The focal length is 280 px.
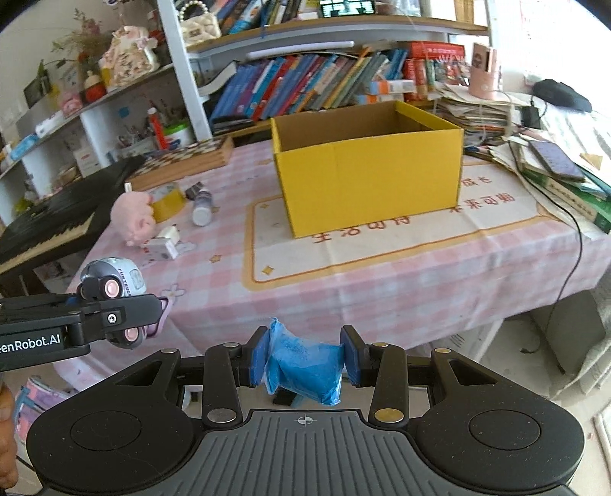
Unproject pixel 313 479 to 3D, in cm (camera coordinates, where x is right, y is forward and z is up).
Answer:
(0.1, 3.9, -3.8)

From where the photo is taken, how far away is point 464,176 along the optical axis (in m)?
0.43

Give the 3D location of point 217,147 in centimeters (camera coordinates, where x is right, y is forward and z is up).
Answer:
(-21.5, 62.6, 28.2)

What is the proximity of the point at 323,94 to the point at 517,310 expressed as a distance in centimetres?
76.1

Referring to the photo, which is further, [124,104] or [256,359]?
[124,104]

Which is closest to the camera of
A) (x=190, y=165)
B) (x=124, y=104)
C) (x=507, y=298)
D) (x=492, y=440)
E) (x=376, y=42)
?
(x=492, y=440)

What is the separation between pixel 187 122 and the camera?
78.5 centimetres

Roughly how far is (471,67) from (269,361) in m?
0.87

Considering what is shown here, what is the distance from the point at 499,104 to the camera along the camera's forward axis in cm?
53.3

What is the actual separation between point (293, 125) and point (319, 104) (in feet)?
1.31

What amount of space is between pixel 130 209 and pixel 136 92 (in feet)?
2.61

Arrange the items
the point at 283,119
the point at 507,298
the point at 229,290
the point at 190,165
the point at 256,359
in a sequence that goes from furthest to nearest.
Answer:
the point at 190,165 > the point at 283,119 > the point at 507,298 > the point at 229,290 > the point at 256,359

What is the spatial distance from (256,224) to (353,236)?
147 mm

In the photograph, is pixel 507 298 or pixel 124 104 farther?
pixel 124 104

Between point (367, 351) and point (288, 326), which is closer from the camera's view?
point (367, 351)

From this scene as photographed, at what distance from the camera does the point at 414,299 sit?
32.0 centimetres

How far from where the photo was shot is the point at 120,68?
1.713ft

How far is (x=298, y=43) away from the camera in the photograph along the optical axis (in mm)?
697

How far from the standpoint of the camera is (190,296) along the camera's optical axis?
1.051 ft

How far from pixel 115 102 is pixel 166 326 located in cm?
105.3

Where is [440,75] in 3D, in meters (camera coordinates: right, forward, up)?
(0.414, 0.669, 0.583)

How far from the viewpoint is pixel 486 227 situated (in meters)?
0.33

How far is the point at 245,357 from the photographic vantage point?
93 mm
